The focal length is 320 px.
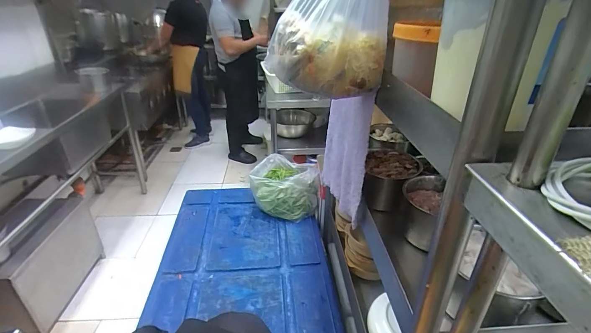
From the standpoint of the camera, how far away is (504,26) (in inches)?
10.13

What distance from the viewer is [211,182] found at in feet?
9.01

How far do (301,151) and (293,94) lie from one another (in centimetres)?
34.4

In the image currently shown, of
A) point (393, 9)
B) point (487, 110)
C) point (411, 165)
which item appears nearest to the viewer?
point (487, 110)

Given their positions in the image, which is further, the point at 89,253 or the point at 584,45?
the point at 89,253

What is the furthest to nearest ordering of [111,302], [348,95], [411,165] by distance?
[111,302]
[411,165]
[348,95]

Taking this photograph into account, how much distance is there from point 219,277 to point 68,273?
972 millimetres

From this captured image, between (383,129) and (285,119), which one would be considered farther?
(285,119)

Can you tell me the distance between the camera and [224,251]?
1152mm

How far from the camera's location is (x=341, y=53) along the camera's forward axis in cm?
53.5

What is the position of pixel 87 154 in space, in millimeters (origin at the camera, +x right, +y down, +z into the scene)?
(-1048, -62, 1590)

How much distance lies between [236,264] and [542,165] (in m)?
1.00

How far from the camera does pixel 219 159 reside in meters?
2.85

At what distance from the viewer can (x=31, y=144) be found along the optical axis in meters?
1.41

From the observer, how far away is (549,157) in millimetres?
254

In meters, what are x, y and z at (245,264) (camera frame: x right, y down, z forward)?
(-0.175, 0.341, 1.097)

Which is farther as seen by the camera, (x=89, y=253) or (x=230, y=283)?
(x=89, y=253)

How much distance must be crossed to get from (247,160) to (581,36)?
2.60m

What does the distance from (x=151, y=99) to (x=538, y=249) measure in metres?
2.54

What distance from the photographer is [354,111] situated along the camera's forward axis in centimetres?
70.9

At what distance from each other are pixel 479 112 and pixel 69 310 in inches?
74.98

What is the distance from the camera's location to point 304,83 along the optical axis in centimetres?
60.1

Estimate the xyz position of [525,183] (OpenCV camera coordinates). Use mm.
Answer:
(192, 14, 263)
